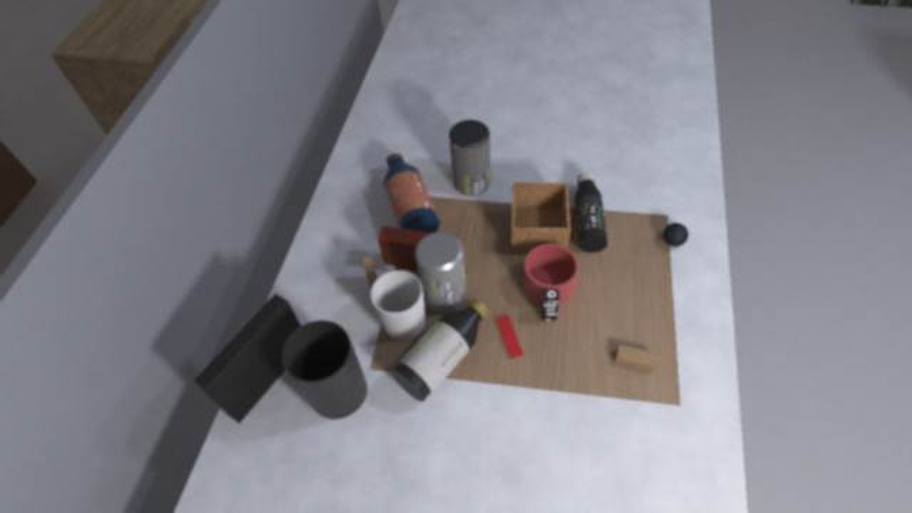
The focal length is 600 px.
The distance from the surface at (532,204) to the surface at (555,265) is 12 cm.
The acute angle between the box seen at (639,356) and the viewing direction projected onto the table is 68 degrees.
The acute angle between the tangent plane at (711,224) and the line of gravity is 90 degrees.
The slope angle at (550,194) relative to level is 90 degrees.
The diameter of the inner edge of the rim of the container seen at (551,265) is 7 cm.
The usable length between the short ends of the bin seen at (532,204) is 9 cm.
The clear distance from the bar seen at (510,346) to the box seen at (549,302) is 4 cm.
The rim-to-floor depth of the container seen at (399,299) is 8 cm.
